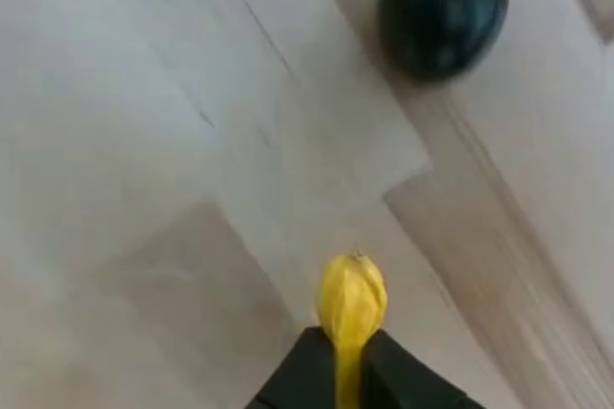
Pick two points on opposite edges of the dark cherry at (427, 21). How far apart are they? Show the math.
True size ~ 2.2 cm
Edges: (378, 21), (501, 21)
Apparent size = 501 - 378 = 123 px
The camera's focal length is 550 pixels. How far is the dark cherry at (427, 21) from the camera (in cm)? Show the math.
Distance = focal length * true size / apparent size = 550 * 2.2 / 123 = 9.8 cm
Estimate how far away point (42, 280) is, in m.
0.117
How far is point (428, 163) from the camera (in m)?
0.118
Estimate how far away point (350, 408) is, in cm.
9.9
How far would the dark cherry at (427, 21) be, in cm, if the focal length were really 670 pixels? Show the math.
Distance = focal length * true size / apparent size = 670 * 2.2 / 123 = 12.0 cm
